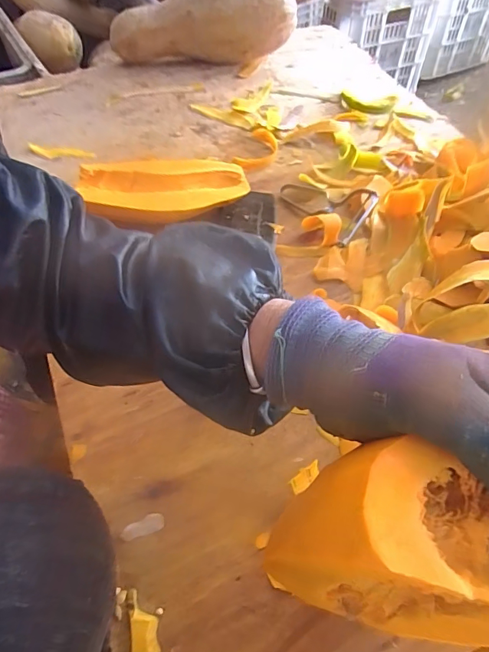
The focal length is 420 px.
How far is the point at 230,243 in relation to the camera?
10.18 inches

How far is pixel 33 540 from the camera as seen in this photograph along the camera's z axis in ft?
0.679

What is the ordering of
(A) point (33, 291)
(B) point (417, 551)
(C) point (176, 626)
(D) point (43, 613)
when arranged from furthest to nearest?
(C) point (176, 626)
(A) point (33, 291)
(D) point (43, 613)
(B) point (417, 551)

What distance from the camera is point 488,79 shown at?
1497mm

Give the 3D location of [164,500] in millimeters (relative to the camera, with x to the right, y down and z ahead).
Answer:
(-78, 177, 402)

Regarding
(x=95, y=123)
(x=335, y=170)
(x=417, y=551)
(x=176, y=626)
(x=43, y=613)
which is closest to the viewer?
(x=417, y=551)

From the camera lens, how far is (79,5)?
47.08 inches

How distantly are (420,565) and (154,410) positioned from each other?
36.6 cm

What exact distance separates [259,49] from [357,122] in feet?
0.759

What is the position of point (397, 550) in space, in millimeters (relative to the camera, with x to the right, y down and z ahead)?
(56, 82, 139)

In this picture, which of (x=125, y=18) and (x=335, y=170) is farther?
(x=125, y=18)

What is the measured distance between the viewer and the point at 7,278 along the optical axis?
246mm

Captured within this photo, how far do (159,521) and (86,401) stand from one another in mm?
164

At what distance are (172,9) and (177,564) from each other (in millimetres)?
910

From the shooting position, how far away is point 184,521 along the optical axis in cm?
38.9

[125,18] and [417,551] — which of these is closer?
[417,551]

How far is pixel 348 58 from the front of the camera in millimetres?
1014

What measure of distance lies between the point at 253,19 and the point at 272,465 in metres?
0.798

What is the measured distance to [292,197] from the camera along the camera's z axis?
0.683 meters

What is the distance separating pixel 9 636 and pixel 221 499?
0.230 metres

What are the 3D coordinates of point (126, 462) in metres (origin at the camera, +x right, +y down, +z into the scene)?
(-0.120, 0.147, 0.428)

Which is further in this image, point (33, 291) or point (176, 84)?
point (176, 84)

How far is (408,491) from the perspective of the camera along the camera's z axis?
153 millimetres
